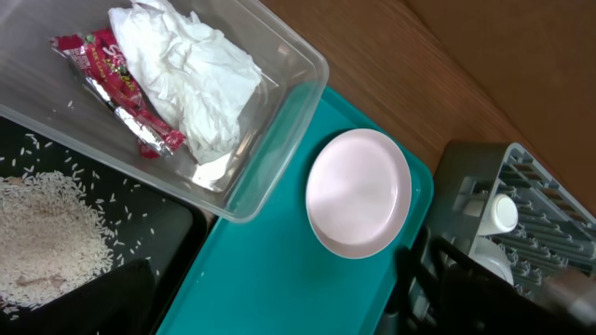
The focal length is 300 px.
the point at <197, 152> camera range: 324 mm
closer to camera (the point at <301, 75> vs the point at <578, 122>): the point at <301, 75>
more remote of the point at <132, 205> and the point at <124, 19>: the point at <132, 205>
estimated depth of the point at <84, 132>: 300 mm
